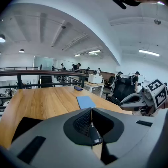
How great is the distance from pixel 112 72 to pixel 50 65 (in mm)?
6251

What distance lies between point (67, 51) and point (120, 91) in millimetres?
6406

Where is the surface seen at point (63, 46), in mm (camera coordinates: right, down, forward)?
(-2325, -3907, 4468)

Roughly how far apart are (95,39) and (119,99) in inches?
73.40

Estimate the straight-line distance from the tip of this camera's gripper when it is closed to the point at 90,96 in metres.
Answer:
0.552

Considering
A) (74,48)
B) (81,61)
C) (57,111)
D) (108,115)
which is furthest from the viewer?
(81,61)

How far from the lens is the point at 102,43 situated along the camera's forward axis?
128.5 cm

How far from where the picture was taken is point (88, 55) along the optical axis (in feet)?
17.246

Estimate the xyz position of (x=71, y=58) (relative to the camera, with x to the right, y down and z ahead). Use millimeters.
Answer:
(-1604, -2997, 5579)

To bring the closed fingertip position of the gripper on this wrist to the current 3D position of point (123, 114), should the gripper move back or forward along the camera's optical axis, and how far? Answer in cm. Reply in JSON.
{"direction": "back", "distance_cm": 5.4}

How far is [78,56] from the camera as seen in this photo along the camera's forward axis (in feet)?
19.294

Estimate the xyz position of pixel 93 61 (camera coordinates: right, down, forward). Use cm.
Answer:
(100.2, -238.8, 498.2)

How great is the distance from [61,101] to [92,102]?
0.989 ft

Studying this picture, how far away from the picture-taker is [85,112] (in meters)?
0.090

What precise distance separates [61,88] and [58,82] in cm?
278.5

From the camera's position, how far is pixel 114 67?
358.0cm

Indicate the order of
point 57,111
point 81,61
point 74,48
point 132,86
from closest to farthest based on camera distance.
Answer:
1. point 57,111
2. point 132,86
3. point 74,48
4. point 81,61

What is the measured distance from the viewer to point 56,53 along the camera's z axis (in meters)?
4.663

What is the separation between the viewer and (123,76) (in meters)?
3.068

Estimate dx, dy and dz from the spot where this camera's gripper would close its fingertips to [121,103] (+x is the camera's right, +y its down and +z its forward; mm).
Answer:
(130, 33, 56)

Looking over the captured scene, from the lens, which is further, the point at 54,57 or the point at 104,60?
the point at 54,57

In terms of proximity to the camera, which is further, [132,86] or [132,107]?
[132,86]

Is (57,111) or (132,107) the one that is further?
(57,111)

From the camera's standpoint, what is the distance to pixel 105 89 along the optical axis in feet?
12.344

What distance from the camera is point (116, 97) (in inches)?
45.20

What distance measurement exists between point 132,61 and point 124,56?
0.683m

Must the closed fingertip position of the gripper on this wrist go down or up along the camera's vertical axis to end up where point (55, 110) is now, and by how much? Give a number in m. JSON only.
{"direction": "down", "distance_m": 0.148}
